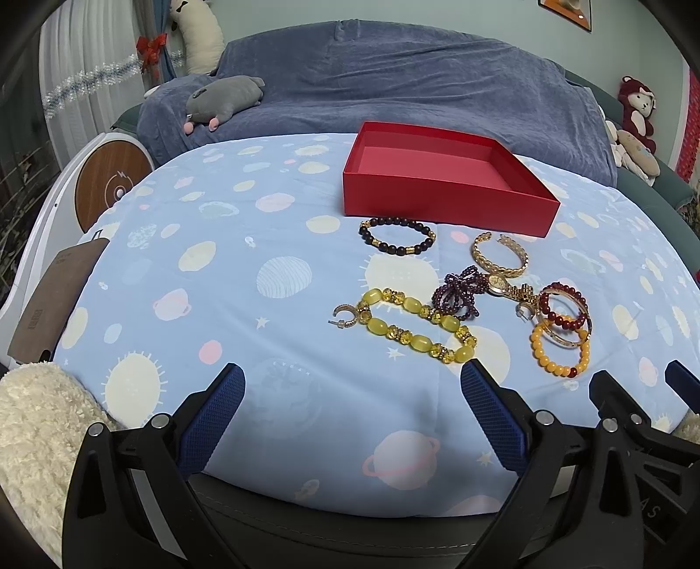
i need the depth for the spot at pixel column 426, row 249
I need it in m. Round it.
0.24 meters
From the spot at pixel column 239, row 482, how far is the spot at pixel column 381, row 158? I need it in m. Round it.
0.43 meters
What's the camera depth reading for the spot at pixel column 551, row 271? I need it in m. Round it.
0.22 meters
What depth does the camera see the spot at pixel column 559, row 374 at? I need it in m. Round it.
0.14 meters
